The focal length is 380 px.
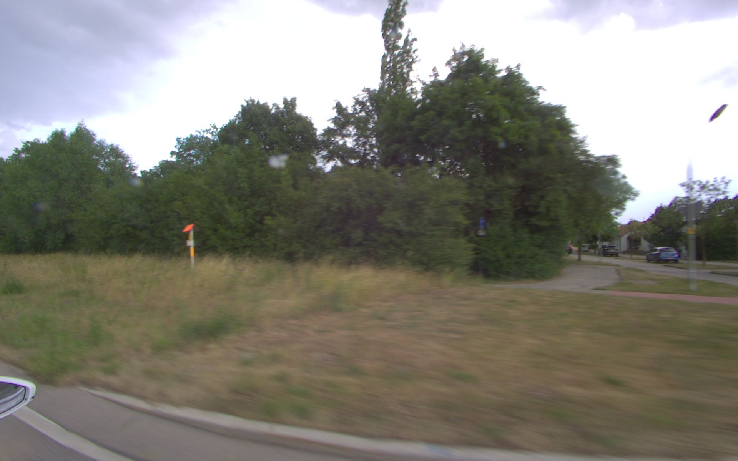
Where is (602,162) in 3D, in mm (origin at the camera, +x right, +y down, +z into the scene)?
(10645, -3296, 17258)

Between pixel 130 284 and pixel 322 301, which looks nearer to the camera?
pixel 322 301

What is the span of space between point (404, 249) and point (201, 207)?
10.4 m

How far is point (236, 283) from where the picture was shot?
856 centimetres

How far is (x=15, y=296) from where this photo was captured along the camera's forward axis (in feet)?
32.8

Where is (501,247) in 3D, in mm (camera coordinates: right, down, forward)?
(6229, 460, 17810)

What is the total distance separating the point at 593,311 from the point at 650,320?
947mm

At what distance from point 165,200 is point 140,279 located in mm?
11285

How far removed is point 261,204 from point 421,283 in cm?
1003

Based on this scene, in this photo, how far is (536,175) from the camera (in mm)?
18145

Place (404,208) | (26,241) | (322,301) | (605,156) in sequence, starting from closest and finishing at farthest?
(322,301), (404,208), (605,156), (26,241)

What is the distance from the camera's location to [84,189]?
30.0 meters

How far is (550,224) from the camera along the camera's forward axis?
1766 cm

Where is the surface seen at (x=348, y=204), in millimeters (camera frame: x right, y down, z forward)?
(-802, -1220, 14543)

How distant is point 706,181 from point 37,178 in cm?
4927

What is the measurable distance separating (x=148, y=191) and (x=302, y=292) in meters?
22.1

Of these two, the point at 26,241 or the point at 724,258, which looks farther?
the point at 724,258

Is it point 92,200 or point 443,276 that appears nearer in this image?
point 443,276

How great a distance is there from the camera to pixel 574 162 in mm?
17888

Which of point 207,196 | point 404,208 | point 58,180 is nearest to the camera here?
point 404,208

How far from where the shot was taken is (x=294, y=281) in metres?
9.76

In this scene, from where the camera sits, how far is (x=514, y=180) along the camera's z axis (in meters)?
18.0

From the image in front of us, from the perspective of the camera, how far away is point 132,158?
34164 millimetres
